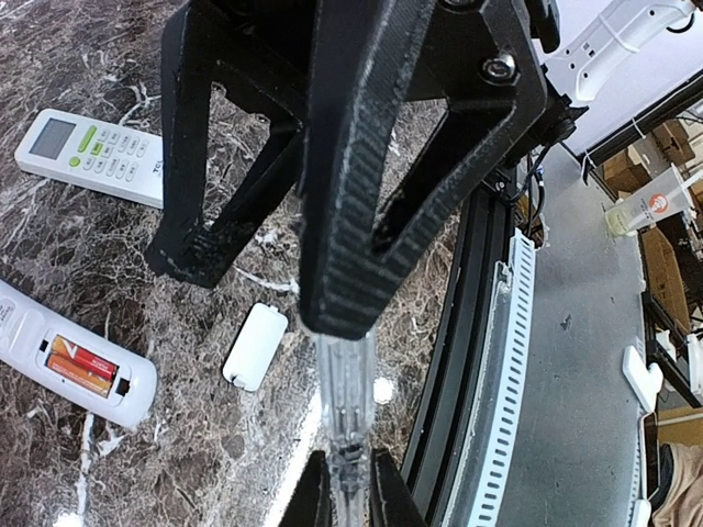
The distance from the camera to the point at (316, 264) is 56 mm.
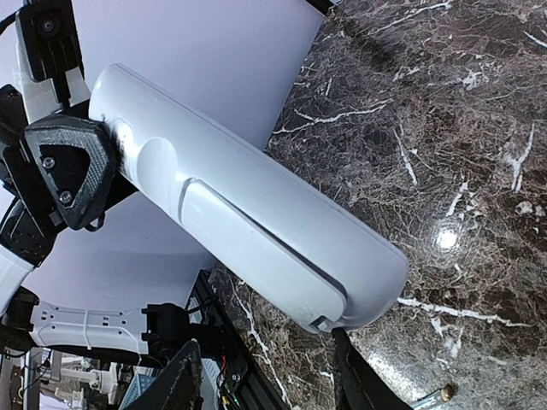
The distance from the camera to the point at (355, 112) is 404 mm.
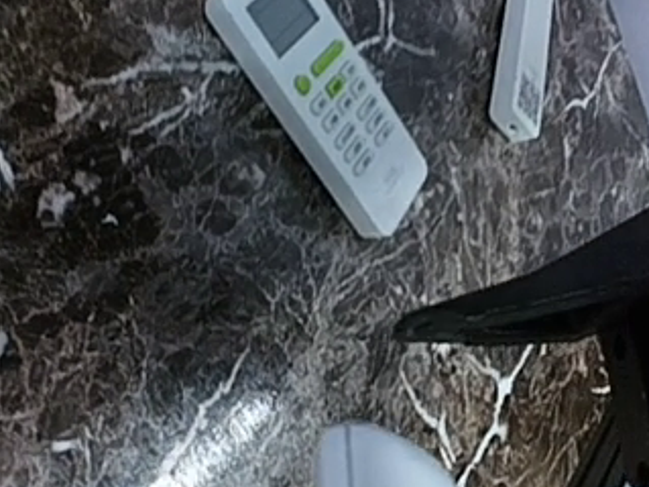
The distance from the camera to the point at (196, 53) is 278 mm.
